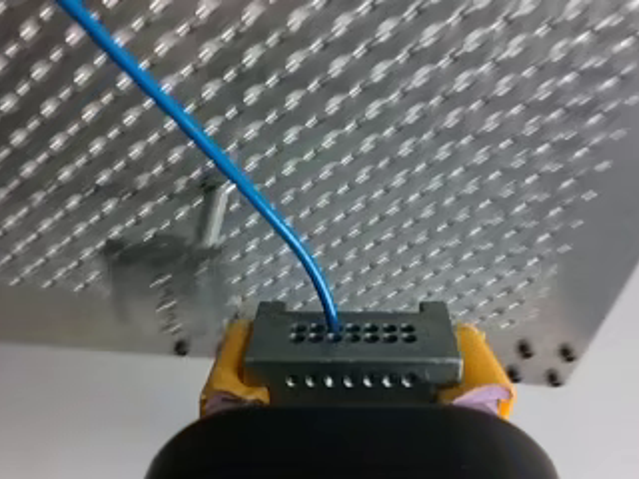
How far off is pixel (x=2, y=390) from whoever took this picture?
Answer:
Approximately 0.482 metres.
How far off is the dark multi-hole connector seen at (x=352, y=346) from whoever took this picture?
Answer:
Approximately 0.118 metres.
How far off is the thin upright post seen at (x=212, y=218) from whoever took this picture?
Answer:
Approximately 0.350 metres.
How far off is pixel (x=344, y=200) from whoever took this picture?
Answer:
Approximately 0.338 metres.
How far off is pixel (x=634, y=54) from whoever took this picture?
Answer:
Approximately 0.274 metres.
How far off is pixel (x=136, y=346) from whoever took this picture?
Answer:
Approximately 0.432 metres.
